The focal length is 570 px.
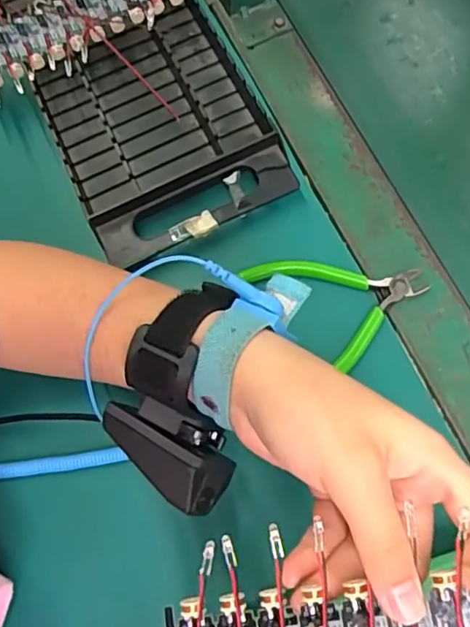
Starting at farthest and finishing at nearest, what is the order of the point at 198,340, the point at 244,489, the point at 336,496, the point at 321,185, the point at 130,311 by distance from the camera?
the point at 321,185, the point at 244,489, the point at 130,311, the point at 198,340, the point at 336,496

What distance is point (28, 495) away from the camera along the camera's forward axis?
348mm

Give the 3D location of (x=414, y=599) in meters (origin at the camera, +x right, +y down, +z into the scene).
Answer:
(0.061, 0.097, 0.202)

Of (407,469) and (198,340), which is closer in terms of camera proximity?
(407,469)

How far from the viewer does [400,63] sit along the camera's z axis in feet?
1.406

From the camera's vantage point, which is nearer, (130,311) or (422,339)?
(130,311)

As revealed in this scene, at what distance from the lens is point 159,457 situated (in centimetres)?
27.4

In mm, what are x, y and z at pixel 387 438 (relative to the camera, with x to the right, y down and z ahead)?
(56, 45, 214)

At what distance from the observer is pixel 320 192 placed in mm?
390

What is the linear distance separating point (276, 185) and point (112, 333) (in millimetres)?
164

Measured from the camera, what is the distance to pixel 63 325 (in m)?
0.279

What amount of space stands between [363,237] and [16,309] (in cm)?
22.3

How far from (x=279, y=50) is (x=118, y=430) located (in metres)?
0.309

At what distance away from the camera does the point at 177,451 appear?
264mm

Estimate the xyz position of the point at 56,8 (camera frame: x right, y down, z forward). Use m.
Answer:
(-0.131, -0.224, 0.405)

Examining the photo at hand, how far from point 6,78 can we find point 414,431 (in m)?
0.365

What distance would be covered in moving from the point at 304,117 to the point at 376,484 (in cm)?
29.1

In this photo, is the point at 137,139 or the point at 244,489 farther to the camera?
the point at 137,139

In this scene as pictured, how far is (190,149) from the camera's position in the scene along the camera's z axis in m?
0.407

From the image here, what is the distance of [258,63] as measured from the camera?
0.429 meters

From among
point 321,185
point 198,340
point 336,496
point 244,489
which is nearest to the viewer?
point 336,496

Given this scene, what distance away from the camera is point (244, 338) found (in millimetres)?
235

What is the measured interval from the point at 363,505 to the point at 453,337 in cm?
19.0
